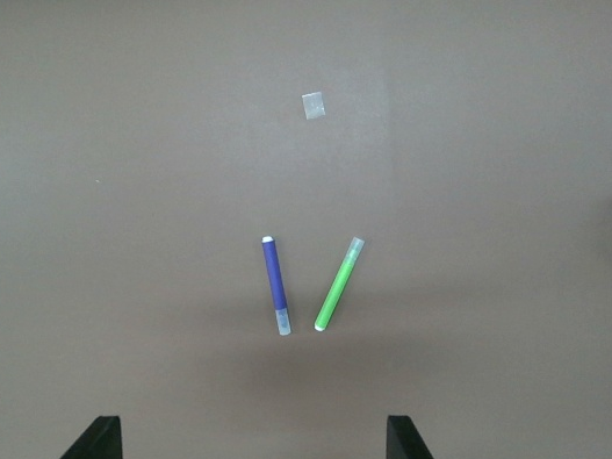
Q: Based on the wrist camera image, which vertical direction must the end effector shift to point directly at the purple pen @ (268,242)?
Seen from the hand camera, aiming at the purple pen @ (268,242) calls for a shift up.
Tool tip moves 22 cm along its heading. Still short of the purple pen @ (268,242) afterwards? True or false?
true
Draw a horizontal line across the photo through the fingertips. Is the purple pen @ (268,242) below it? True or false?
False.
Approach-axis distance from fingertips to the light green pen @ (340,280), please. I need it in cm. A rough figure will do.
For the fingertips to be even with the light green pen @ (340,280), the arm must advance 42 cm.
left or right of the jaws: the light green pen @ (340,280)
Relative to my fingers, the light green pen @ (340,280) is on my right.
